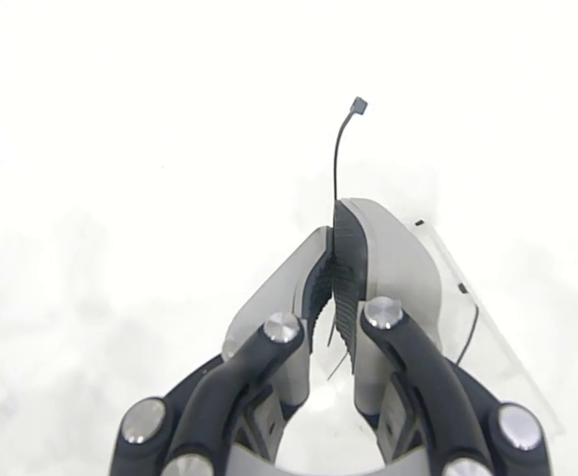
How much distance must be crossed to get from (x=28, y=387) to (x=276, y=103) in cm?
25.0

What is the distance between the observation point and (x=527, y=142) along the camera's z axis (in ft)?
0.487

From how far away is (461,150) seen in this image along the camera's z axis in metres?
0.159

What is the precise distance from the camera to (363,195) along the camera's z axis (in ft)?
0.584

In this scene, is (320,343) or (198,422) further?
(320,343)

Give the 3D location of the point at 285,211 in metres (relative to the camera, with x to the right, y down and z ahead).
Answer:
(0.000, -0.014, 0.193)

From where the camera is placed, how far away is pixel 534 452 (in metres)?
0.061

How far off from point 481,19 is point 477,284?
0.117m

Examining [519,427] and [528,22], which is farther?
[528,22]

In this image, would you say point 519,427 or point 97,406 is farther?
point 97,406

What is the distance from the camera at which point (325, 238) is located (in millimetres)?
108

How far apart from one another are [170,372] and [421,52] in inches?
8.69

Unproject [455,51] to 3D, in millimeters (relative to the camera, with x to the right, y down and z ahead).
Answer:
(74, -83, 153)

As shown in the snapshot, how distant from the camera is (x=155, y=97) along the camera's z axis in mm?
209

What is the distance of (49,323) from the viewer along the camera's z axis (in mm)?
259

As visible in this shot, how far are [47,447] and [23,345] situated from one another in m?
0.071

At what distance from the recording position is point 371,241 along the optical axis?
84 millimetres

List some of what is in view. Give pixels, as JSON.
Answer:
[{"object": "clear plastic sheet", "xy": [500, 354]}, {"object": "zip tie", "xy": [358, 106]}]
